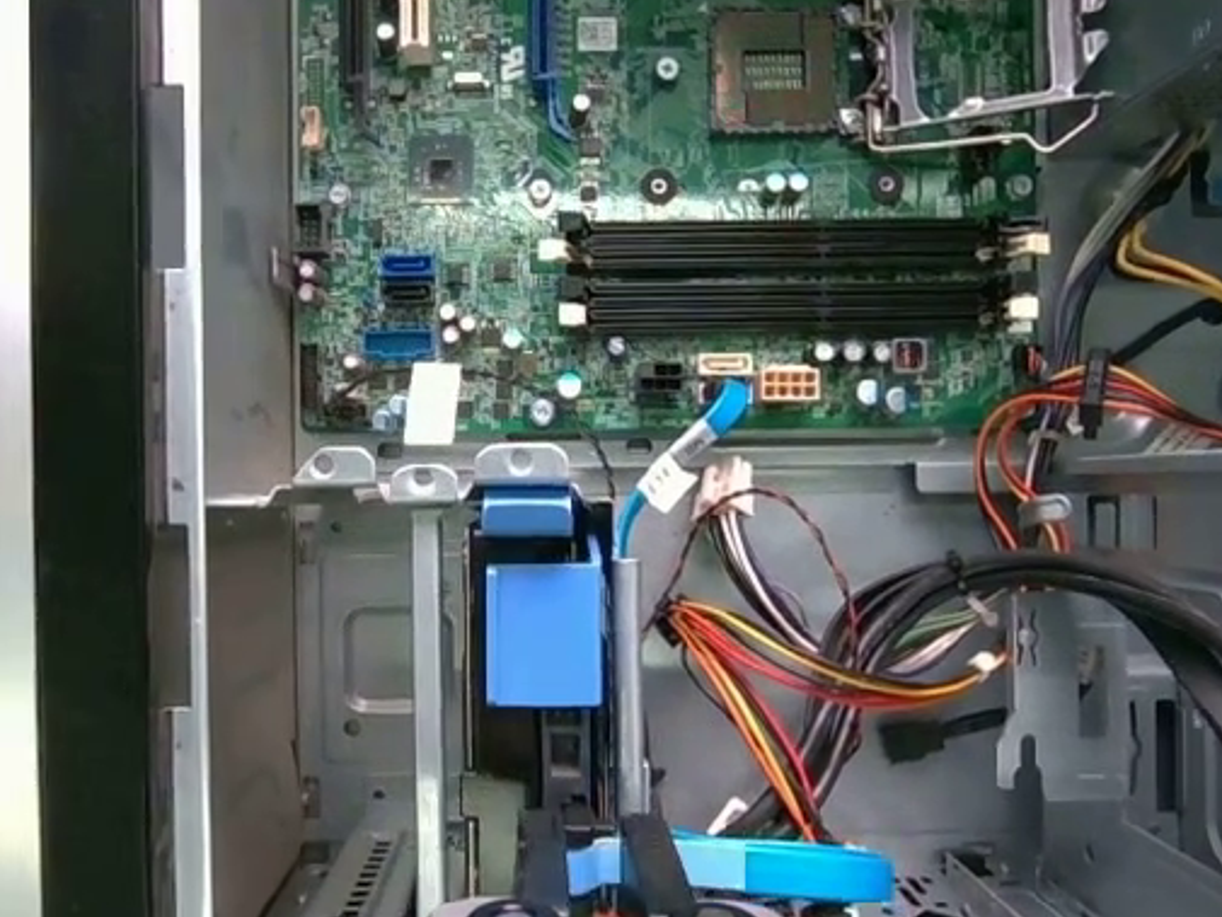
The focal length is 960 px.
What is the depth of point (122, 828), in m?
0.16
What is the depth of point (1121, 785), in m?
0.27
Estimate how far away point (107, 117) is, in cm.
16.0
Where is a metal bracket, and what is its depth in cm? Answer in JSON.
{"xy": [884, 10], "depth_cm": 31.1}
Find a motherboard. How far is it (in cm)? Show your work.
Position in the image: (594, 180)
Endpoints: (298, 166), (1034, 166)
Apparent span = 1034 - 298 = 736 px
True span ~ 24.2 cm
Distance = focal length * true span / apparent span = 960 * 24.2 / 736 = 31.6 cm
